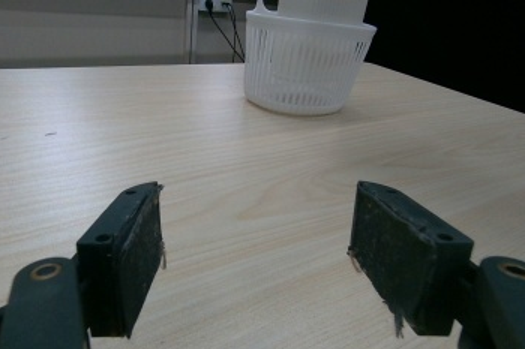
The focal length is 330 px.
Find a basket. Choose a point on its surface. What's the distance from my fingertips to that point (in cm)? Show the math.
Where the fingertips would meet: pixel (259, 201), depth ≈ 11.4 cm
Basket: pixel (306, 68), depth ≈ 32.9 cm
Ahead = object depth - fingertip depth = 32.9 - 11.4 = 21.5 cm
Right of the fingertips ≈ 6.7 cm
Down from the fingertips ≈ -12.1 cm
Straight-line distance = √(ahead² + right² + down²) = √(21.5² + 6.7² + (-12.1)²) = 25.6 cm
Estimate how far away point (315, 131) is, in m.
0.334
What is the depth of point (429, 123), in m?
0.396
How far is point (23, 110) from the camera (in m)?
0.298
